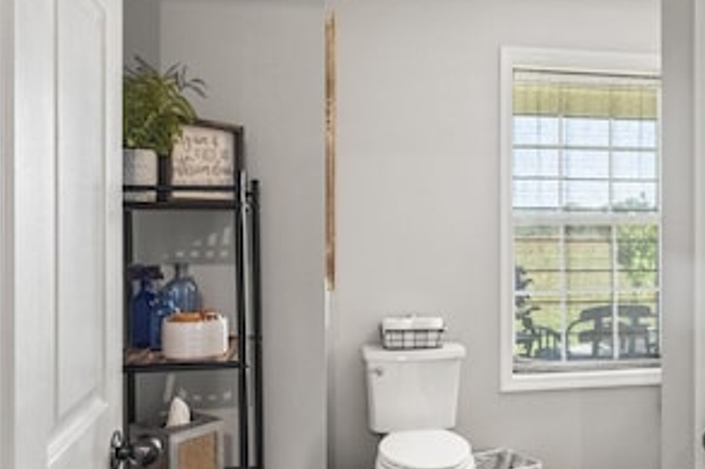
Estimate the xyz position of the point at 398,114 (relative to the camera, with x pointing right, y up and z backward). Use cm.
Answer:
(22, 55, -349)

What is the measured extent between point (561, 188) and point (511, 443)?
126cm

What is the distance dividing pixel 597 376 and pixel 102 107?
9.63 feet

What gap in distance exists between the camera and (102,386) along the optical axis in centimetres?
127

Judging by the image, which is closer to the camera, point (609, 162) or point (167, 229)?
point (167, 229)

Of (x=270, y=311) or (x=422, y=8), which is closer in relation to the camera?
(x=270, y=311)

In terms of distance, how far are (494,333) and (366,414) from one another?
692 mm

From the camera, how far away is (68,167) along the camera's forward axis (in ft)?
3.55

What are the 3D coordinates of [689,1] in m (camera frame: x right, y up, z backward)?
(0.65, 0.45, -1.38)

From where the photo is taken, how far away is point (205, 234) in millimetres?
2064

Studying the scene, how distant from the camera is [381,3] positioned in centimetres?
349

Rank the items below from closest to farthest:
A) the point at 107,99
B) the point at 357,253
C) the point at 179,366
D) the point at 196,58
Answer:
the point at 107,99 < the point at 179,366 < the point at 196,58 < the point at 357,253

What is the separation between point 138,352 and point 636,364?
2635mm

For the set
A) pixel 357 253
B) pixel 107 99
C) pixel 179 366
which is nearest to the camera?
pixel 107 99

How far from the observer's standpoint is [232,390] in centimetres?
209

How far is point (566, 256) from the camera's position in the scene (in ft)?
12.1

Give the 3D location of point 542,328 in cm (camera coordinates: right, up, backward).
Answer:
(95, -47, -368)

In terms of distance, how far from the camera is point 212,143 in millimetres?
1904

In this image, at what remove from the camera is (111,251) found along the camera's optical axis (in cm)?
132

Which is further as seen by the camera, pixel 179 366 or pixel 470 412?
pixel 470 412

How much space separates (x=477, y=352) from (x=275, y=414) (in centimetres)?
164

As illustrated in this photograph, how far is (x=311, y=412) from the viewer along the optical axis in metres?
2.09

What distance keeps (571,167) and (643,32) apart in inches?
30.0
